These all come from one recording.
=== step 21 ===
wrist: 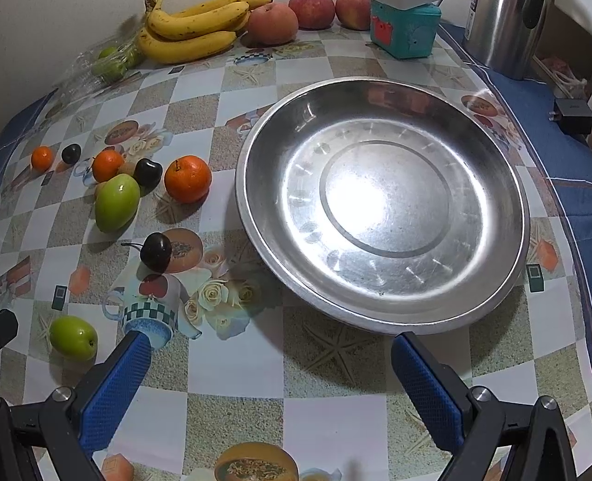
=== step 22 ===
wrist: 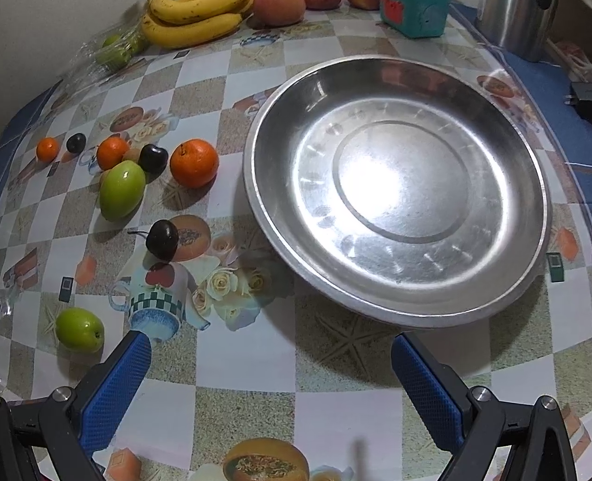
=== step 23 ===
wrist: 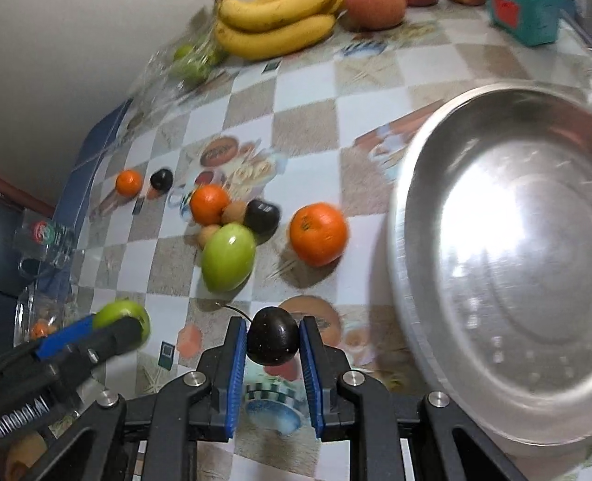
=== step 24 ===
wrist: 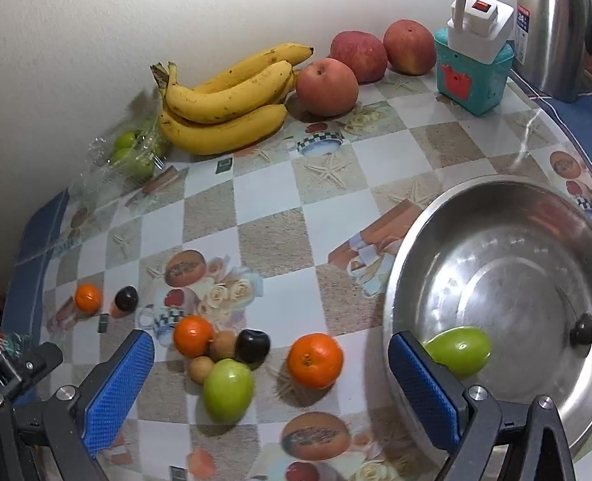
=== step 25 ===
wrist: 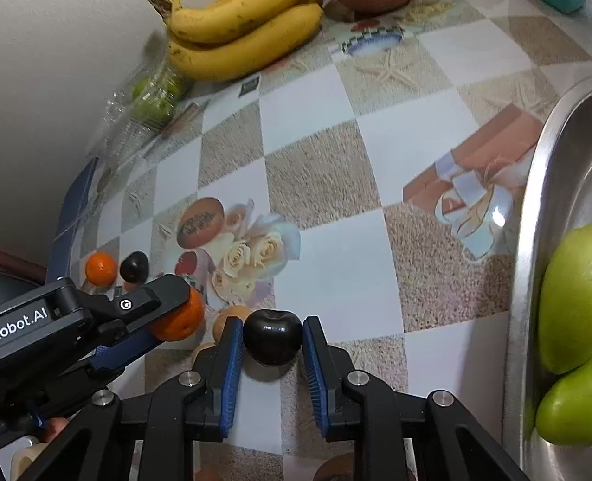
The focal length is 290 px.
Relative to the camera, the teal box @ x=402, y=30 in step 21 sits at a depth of 27 cm.
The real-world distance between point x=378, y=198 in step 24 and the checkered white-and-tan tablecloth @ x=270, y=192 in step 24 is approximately 10 cm.
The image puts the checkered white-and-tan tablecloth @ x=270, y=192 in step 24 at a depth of 28 cm.
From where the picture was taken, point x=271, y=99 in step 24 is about 31 cm away.
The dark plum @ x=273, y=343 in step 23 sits 11 cm from the camera.
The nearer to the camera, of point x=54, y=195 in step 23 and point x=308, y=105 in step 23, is point x=308, y=105 in step 23.
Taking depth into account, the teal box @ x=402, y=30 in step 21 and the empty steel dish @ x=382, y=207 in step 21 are 25 cm apart.
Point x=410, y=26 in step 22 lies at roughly 26 cm from the camera.
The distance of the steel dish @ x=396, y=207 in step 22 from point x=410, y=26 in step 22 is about 26 cm.
